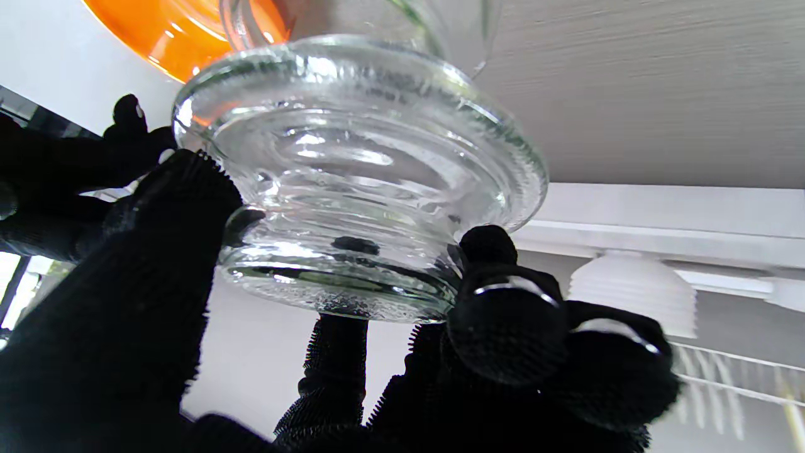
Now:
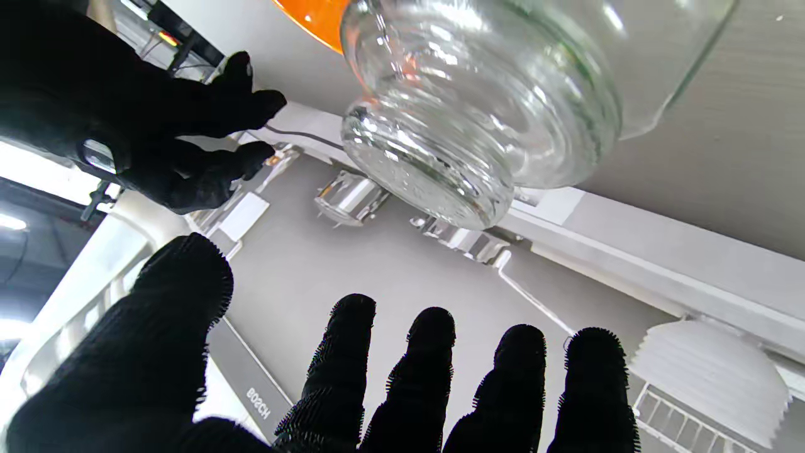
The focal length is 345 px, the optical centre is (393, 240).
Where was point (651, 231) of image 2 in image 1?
[547, 197]
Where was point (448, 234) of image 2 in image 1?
hidden
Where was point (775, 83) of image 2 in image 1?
[578, 46]
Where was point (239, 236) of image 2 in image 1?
hidden
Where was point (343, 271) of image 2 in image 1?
[291, 316]
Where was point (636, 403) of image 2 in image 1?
hidden
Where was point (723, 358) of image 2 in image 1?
[634, 278]
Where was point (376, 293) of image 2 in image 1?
hidden
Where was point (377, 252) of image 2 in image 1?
hidden
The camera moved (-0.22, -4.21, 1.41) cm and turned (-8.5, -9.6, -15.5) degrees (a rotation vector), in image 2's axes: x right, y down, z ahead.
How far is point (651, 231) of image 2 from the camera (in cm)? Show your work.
Match in image 1: (547, 197)
Lens distortion: small
With the camera's turn undone = (547, 197) rotated by (8.5, 9.6, 15.5) degrees = (641, 194)
Disparity in y = 194 − 231 = -37 px
Pixels from centre = 194 − 240 = -46 px
Depth = (focal length × move down − pixels from centre × move ahead) / disparity = (345 × (-4.21) − (-46) × 1.41) / (-37) = (-1452.45 − (-64.86)) / (-37) = -1387.59 / (-37) = 37.5 cm
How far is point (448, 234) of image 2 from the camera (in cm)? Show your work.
Match in image 1: hidden, so can't triangulate
Depth ≈ 46.6 cm
